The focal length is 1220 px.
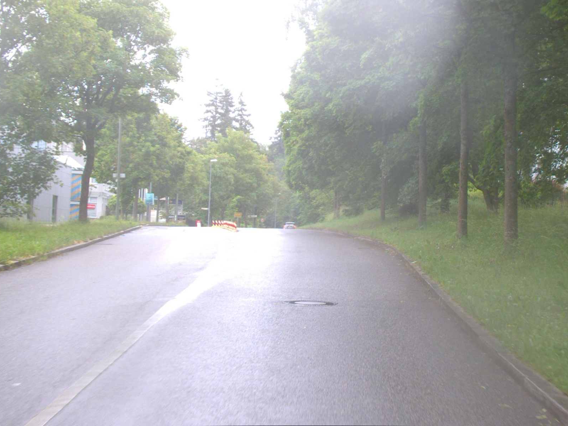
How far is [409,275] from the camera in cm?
2232

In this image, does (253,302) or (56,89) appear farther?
(56,89)

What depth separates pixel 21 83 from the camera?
3819 cm

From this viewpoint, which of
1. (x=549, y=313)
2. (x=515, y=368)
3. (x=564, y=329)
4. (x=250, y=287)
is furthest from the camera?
(x=250, y=287)

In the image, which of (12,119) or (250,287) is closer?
(250,287)

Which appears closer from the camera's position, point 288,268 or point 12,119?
point 288,268

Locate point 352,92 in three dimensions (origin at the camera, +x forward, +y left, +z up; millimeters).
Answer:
(44549, -2507, 4404)

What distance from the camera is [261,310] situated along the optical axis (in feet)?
49.8

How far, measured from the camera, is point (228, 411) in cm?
829

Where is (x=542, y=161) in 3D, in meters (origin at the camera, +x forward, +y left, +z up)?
(27.52, -5.88, 1.15)

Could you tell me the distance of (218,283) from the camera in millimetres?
19545

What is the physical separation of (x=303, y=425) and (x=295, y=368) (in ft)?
8.40

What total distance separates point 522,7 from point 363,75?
21693 millimetres

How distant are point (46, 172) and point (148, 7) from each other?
13007 millimetres

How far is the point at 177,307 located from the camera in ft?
50.4

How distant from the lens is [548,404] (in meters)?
8.77

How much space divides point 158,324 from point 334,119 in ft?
137

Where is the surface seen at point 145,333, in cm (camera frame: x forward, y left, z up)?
(1271, 145, -124)

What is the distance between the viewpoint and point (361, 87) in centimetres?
4208

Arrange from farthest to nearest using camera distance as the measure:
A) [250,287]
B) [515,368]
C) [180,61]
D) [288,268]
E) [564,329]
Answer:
[180,61]
[288,268]
[250,287]
[564,329]
[515,368]

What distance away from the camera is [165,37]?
169 feet

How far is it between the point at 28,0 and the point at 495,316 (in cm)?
2988

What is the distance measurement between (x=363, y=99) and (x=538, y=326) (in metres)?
35.0
